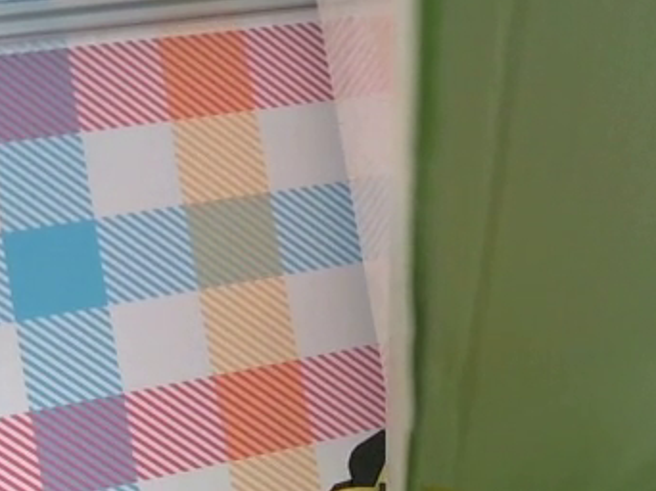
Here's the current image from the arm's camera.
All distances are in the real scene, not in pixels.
How far do you reckon the point at <309, 488> is from the point at <254, 71>? About 43.3 cm.
When you look at this photo, can you tell me which of the two, the point at <68, 54> or the point at <342, 37>, is positioned farther away from the camera that took it? I'd go with the point at <68, 54>.
How far does the camera sit from the point at <300, 131>? It's 79.8 cm away.
